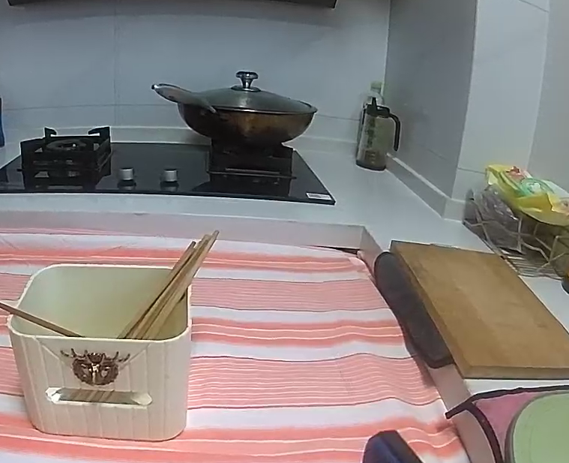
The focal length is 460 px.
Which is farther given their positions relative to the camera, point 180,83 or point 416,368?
point 180,83

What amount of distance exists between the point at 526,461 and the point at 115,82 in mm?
1281

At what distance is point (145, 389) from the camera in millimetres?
366

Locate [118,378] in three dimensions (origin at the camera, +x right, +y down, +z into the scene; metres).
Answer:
(-0.138, 0.123, 0.355)

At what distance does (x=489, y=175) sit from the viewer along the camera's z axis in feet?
3.024

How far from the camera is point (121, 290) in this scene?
18.00 inches

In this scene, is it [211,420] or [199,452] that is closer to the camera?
[199,452]

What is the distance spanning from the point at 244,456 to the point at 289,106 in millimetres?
783

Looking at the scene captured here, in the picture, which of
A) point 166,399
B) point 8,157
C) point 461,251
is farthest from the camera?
point 8,157

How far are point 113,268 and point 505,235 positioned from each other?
71.0cm

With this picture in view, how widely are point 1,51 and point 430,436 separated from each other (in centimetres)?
139.4

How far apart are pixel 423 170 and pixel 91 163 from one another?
0.778 meters

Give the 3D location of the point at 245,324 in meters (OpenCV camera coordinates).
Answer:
(-0.050, 0.122, 0.597)

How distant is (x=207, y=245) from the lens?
1.489 feet

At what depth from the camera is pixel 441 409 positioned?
48.4 centimetres

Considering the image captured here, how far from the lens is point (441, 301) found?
1.880 feet

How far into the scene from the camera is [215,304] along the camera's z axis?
62.9cm

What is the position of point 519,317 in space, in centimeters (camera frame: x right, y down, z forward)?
(32.9, 10.2, 56.6)

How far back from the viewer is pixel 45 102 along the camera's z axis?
119.1 cm

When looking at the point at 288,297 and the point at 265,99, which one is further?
the point at 265,99

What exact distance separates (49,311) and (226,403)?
0.212 metres

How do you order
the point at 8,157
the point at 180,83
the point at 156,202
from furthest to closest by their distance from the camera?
the point at 180,83, the point at 8,157, the point at 156,202

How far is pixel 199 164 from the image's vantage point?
1.074 meters
